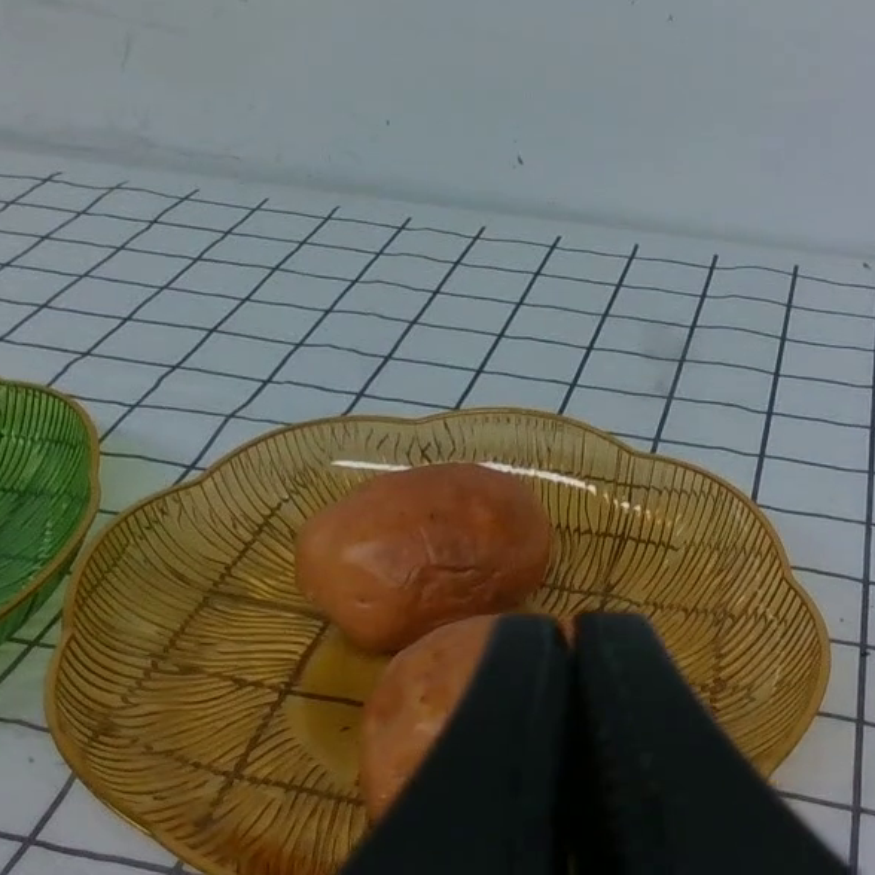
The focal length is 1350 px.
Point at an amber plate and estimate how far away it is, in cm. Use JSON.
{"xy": [210, 686], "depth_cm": 47.1}
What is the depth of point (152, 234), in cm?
83.7
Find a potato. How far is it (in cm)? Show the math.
Pixel: (421, 552)
Endpoints: (303, 594), (542, 506)
Apparent span = sqrt((542 - 303)^2 + (594 - 506)^2) = 255 px
Physical span: about 9.2 cm
Depth = focal length * physical span / apparent span = 1350 * 9.2 / 255 = 48.7 cm
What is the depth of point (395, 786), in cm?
38.4
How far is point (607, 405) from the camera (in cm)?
66.0
